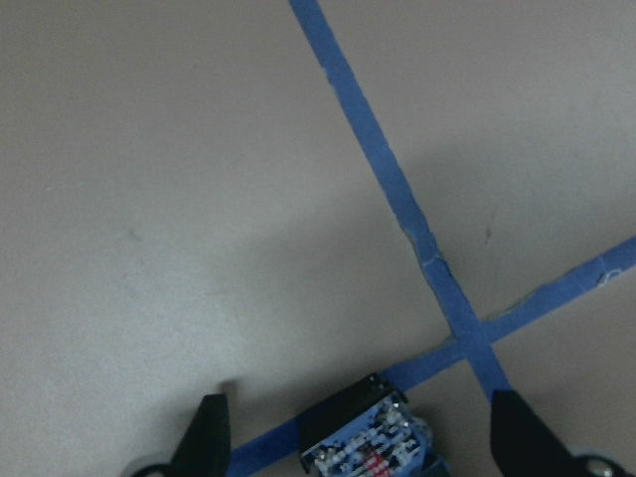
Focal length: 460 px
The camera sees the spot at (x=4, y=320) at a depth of 15.2 centimetres.
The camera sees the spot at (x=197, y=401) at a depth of 15.6 centimetres.
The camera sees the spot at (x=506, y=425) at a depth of 13.4 centimetres.
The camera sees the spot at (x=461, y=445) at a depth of 16.4 centimetres.
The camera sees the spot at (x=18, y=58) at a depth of 16.1 centimetres.
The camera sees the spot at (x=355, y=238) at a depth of 16.8 centimetres.
